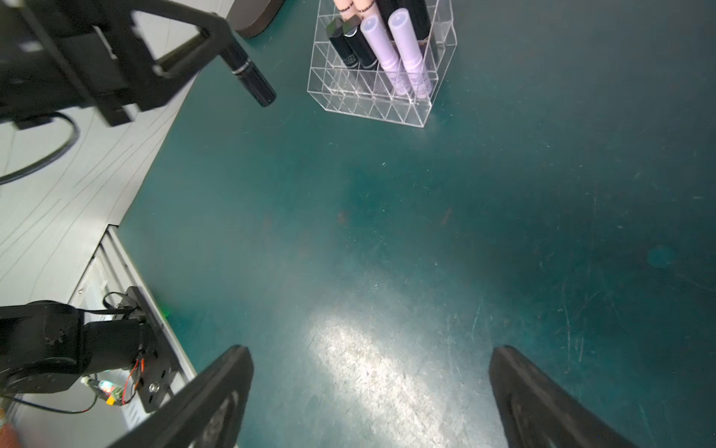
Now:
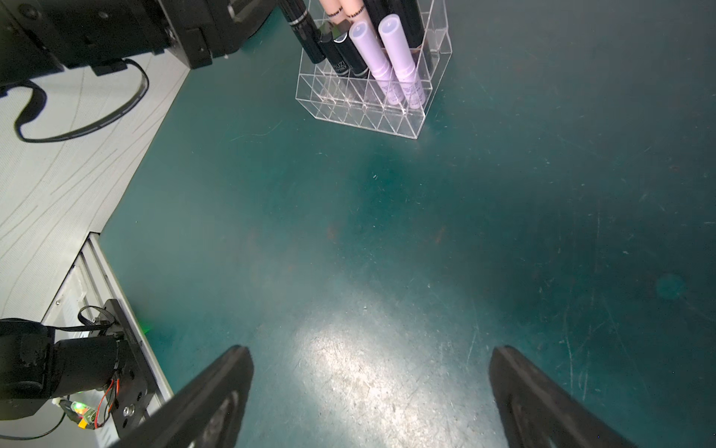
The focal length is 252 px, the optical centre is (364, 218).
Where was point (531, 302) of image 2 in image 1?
[532, 275]
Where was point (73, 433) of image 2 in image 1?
[102, 410]
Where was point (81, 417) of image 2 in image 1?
[108, 394]
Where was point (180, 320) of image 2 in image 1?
[199, 304]
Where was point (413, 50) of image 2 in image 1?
[420, 43]
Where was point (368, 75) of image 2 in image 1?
[377, 67]
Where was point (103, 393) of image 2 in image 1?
[129, 372]
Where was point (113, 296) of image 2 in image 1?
[134, 283]
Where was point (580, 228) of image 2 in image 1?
[577, 206]
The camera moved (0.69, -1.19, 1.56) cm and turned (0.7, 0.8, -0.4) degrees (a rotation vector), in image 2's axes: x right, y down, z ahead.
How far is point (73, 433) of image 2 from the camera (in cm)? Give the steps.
In image 1: (102, 410)
Lens distortion: small, but non-square pixels can throw off triangulation
Depth: about 36.5 cm
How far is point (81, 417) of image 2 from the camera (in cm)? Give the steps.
In image 1: (108, 394)
Lens distortion: small, but non-square pixels can throw off triangulation
Depth: about 34.0 cm
